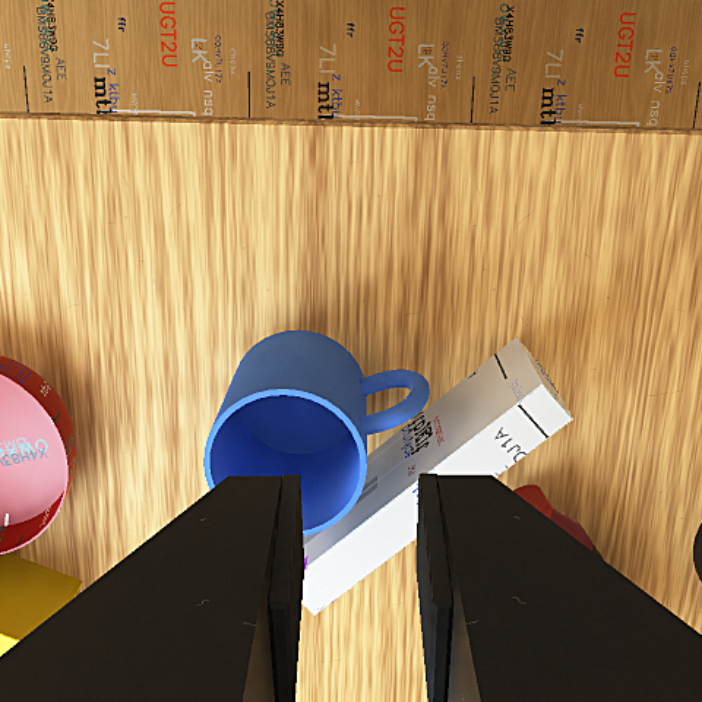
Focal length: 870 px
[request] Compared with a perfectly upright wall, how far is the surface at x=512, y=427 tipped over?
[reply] 90 degrees.
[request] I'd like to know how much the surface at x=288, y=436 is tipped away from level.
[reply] 0 degrees.
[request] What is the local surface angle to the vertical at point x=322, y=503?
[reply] 0 degrees.
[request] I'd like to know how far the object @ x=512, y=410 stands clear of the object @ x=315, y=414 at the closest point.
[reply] 0.016 metres.
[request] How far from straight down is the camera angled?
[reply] 18 degrees.
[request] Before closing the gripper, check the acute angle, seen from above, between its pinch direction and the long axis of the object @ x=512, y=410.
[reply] 41 degrees.
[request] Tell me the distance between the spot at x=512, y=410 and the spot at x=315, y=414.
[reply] 0.131 metres.
